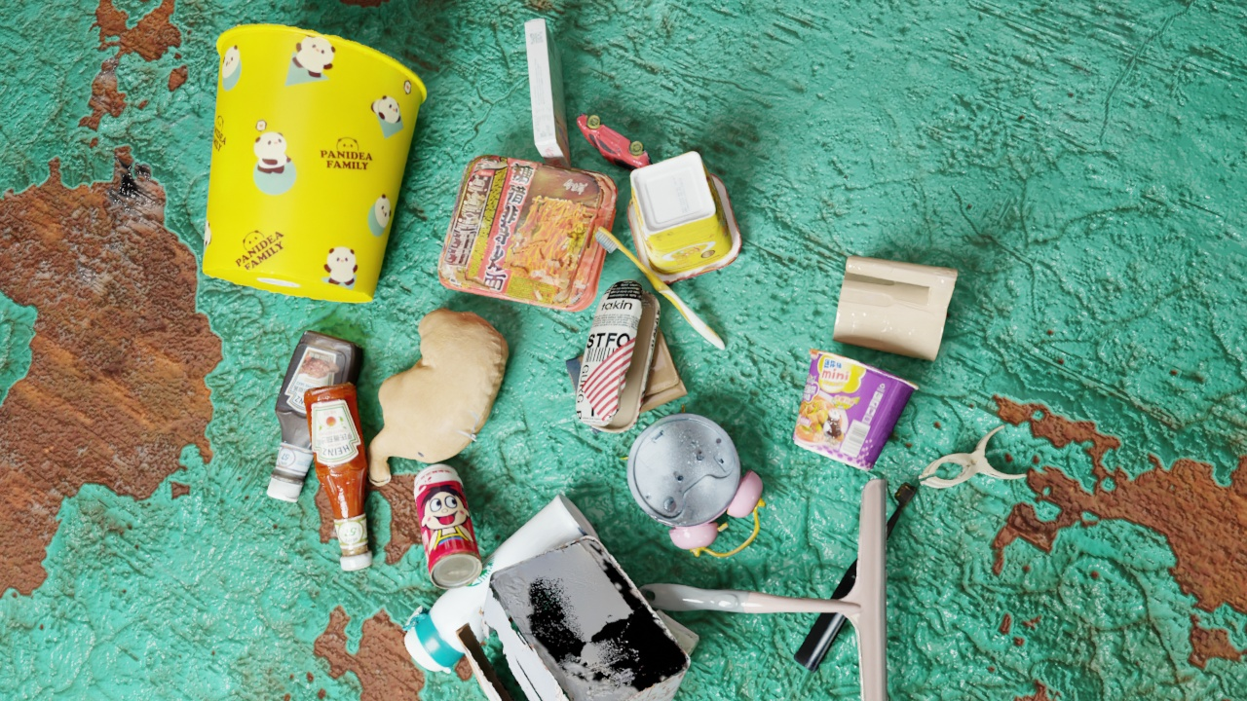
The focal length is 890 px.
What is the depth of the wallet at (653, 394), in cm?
98.5
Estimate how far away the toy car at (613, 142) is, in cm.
103.6
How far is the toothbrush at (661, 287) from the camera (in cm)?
97.0
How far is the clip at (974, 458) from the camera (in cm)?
90.0
